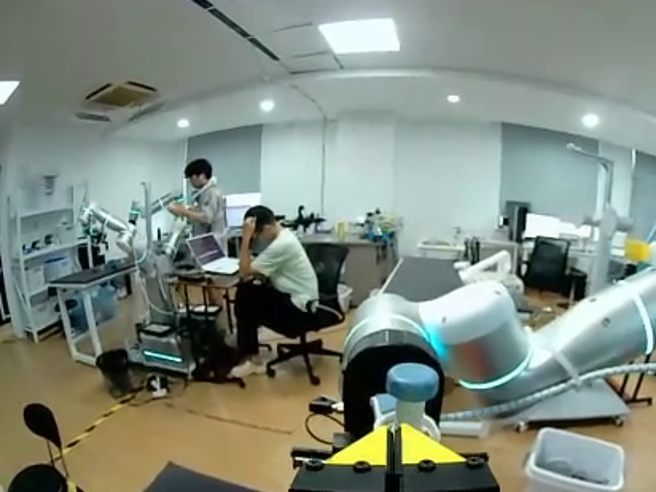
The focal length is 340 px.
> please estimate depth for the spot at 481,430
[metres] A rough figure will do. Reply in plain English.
1.4 m from the camera.
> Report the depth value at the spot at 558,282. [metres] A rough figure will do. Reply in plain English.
Its depth is about 2.9 m.
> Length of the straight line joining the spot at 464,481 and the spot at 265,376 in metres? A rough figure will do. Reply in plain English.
Roughly 2.4 m.
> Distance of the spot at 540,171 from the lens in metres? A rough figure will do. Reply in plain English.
Roughly 4.3 m from the viewpoint.
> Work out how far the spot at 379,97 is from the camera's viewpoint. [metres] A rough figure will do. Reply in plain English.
Looks like 3.9 m.
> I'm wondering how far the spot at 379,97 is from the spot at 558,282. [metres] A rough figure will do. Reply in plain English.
Approximately 3.0 m.
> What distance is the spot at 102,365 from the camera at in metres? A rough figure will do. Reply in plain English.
The spot at 102,365 sits about 1.9 m away.
